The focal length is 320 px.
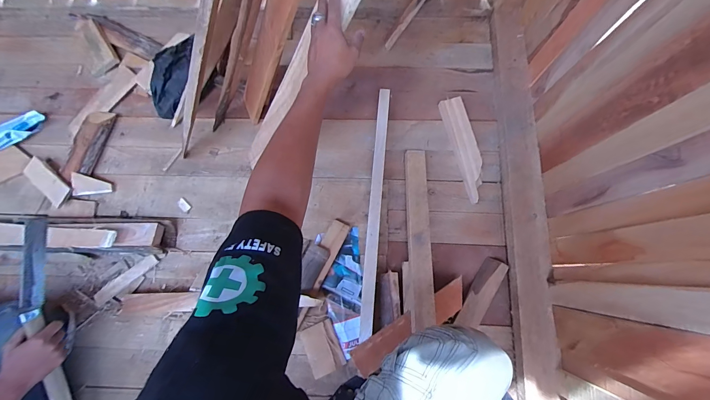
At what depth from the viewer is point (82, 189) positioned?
0.88 m

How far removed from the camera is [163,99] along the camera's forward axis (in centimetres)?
90.6

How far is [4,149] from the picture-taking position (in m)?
0.92

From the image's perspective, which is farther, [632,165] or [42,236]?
[42,236]

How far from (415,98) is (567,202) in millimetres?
489

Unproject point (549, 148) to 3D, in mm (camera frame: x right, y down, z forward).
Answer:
(490, -130, 795)

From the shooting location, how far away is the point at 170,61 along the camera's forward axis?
0.89 m

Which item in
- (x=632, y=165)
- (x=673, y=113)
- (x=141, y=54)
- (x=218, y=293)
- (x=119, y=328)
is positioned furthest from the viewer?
(x=141, y=54)

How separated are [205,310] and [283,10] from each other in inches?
22.62

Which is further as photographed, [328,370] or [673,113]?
[328,370]

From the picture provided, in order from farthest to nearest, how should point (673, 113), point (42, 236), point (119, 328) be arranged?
1. point (119, 328)
2. point (42, 236)
3. point (673, 113)

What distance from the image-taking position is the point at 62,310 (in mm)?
791

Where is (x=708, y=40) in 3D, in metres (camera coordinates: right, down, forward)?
(0.481, -0.217, 0.430)

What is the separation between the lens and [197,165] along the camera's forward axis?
0.93 metres

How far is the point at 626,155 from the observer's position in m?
0.56

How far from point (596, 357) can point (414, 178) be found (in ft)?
1.71

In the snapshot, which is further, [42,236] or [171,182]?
[171,182]

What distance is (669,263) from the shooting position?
1.559 ft

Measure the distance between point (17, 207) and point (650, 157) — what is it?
4.964ft

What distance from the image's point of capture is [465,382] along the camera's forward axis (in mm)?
486

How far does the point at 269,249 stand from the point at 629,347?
24.13 inches

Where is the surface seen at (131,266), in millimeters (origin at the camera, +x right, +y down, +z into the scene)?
(-598, 177, 845)

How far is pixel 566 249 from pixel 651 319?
233 millimetres
